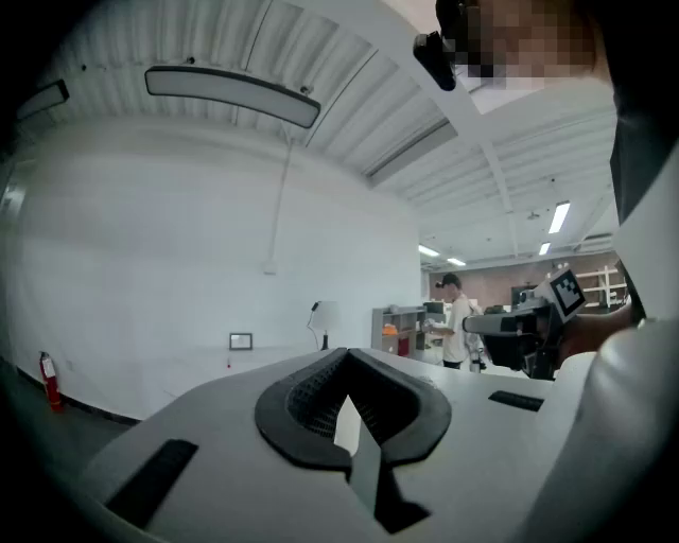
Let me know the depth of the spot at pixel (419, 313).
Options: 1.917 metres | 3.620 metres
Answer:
1.917 metres
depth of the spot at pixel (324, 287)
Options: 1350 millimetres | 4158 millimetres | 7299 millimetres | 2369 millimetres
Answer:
1350 millimetres
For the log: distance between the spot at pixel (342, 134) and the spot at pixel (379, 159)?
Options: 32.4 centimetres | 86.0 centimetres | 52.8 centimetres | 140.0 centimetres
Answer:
52.8 centimetres
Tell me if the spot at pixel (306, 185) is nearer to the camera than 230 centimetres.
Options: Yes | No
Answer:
Yes
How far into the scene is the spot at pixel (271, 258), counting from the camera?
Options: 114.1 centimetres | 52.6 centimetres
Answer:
114.1 centimetres
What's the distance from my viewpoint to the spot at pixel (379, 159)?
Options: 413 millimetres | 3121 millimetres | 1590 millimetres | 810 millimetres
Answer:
1590 millimetres
